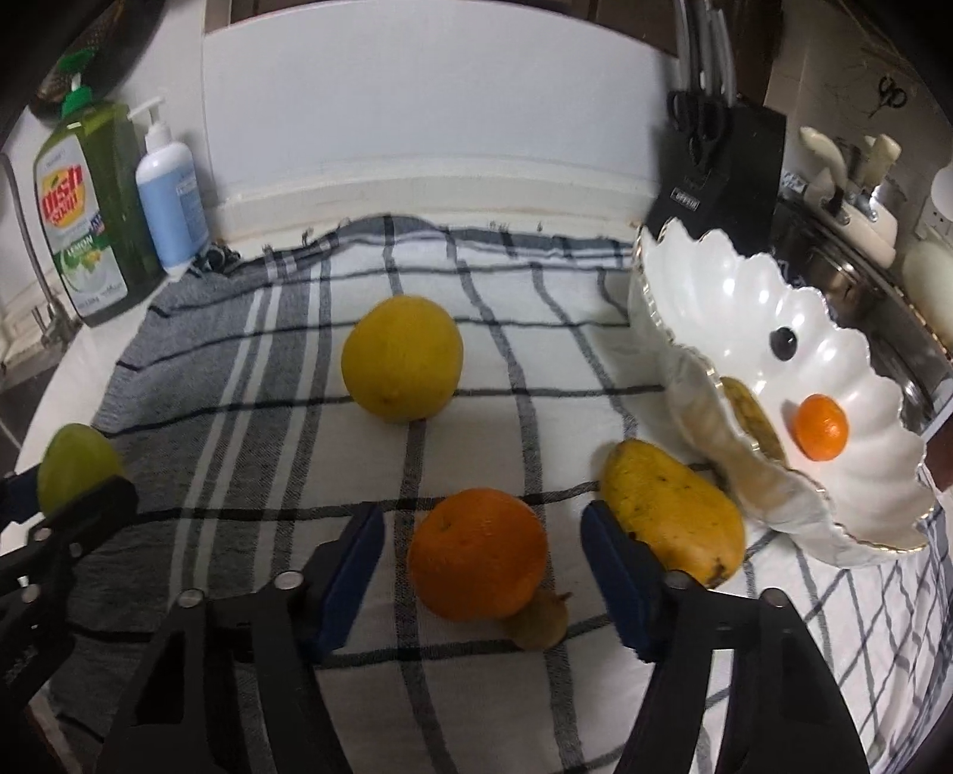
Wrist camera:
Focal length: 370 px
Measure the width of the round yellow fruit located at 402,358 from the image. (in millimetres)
About 53 mm, judging by the image.
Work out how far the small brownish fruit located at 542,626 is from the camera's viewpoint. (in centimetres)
Depth: 10.7 cm.
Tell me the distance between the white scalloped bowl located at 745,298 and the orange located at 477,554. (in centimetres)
Close to 31.1 cm.
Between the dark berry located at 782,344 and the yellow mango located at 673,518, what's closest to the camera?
The nearer one is the yellow mango.
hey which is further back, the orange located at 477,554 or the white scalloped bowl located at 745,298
It would be the white scalloped bowl.
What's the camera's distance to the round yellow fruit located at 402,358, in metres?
About 0.142 m from the camera.
